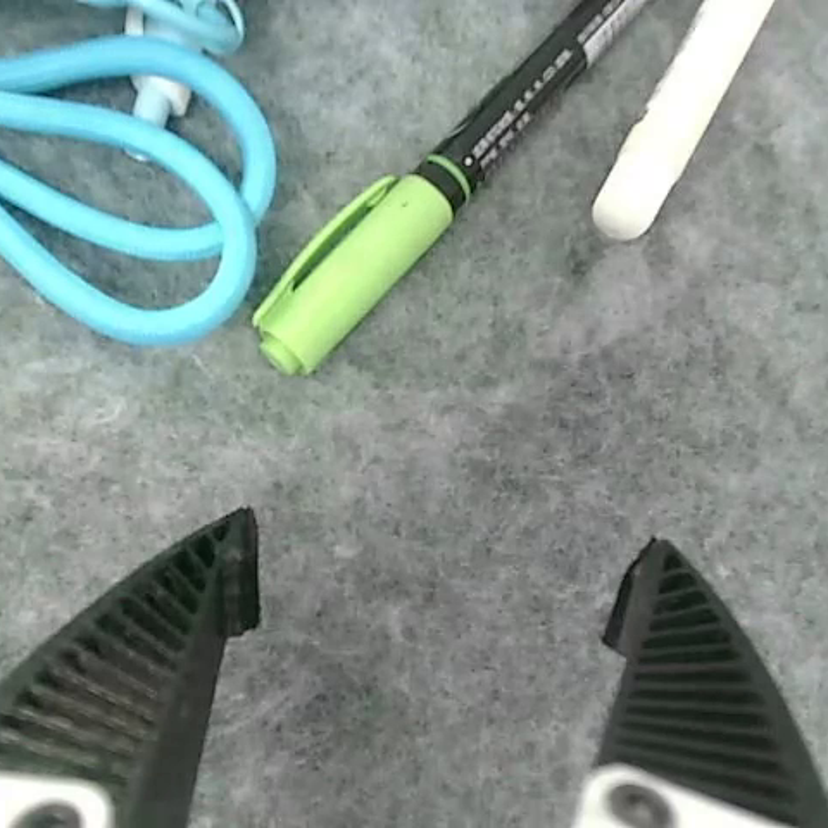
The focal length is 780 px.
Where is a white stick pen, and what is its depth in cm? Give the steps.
Position in the image: (680, 121)
Edge pixels: (649, 96), (705, 127)
Apparent span = √((705 - 649)² + (127 - 96)²) = 64 px
True span ≈ 1.2 cm
Depth = focal length × true span / apparent span = 780 × 1.2 / 64 = 14.6 cm
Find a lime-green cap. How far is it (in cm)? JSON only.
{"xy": [361, 266], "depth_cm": 13.1}
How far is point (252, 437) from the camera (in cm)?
13.5
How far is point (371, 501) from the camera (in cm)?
13.8
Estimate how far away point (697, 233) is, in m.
0.152
